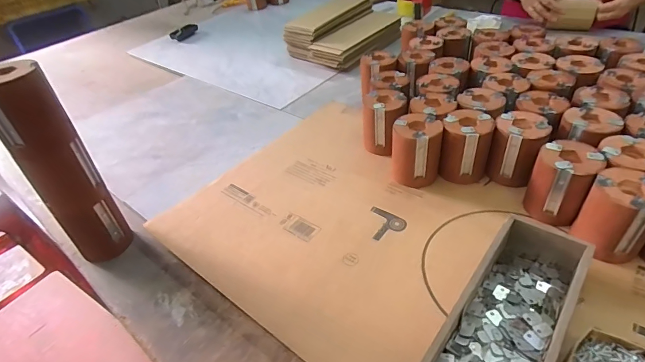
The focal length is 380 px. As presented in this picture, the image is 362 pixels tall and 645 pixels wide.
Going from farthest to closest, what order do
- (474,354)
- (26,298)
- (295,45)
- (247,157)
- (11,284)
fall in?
(11,284)
(295,45)
(26,298)
(247,157)
(474,354)

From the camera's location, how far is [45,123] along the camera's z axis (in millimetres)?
459

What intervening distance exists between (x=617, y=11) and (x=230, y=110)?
39.91 inches

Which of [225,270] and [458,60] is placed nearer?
[225,270]

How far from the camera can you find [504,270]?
1.612 feet

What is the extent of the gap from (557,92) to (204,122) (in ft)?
2.35

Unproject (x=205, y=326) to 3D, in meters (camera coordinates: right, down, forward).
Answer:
(-0.153, 0.191, 0.500)

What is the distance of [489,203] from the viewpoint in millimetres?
617

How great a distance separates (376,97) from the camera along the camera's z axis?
698 millimetres

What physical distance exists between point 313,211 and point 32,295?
2.310 feet

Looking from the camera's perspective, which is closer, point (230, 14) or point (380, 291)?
point (380, 291)

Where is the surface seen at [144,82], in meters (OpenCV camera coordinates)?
(-0.517, -0.287, 1.109)

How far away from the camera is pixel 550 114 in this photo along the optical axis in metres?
0.61

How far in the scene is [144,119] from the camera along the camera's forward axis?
930mm

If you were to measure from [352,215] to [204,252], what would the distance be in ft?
0.77

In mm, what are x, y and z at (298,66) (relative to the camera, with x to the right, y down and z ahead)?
(-66, -318, 1058)

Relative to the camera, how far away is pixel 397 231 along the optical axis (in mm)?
580

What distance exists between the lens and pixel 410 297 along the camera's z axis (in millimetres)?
492

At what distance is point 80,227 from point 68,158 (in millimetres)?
132

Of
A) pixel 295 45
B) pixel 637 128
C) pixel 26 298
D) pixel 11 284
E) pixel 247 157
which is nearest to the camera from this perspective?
pixel 637 128

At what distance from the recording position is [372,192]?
655mm

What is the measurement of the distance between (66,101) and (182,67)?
328 millimetres

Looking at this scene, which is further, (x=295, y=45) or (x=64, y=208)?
(x=295, y=45)
